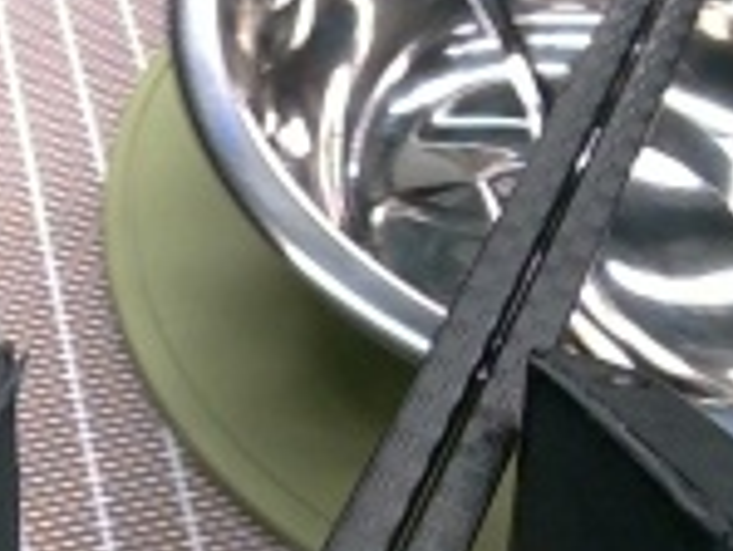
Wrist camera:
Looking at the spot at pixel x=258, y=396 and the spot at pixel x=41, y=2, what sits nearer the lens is the spot at pixel x=258, y=396.
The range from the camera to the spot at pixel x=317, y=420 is 6.4 inches.
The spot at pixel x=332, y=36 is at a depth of 7.3 inches.
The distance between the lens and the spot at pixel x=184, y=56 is 5.6 inches.
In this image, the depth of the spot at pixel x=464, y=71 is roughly 7.9 inches.
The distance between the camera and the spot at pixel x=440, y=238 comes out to 7.4 inches.
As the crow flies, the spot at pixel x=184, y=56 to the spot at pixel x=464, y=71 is 2.8 inches.
